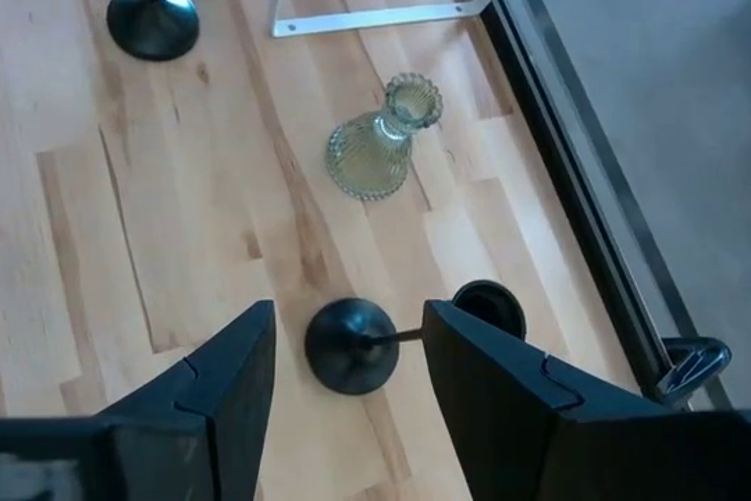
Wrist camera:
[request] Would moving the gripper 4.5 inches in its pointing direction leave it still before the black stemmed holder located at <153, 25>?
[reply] Yep.
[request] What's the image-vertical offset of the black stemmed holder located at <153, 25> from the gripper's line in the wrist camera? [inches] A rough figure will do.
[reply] I'd say 4 inches up.
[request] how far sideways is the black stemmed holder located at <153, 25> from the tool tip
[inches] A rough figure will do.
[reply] Close to 5 inches left.
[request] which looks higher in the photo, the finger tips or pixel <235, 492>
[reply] In the photo, the finger tips appear higher than pixel <235, 492>.
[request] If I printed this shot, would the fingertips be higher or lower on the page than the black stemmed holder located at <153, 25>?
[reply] The fingertips are lower in the shot.
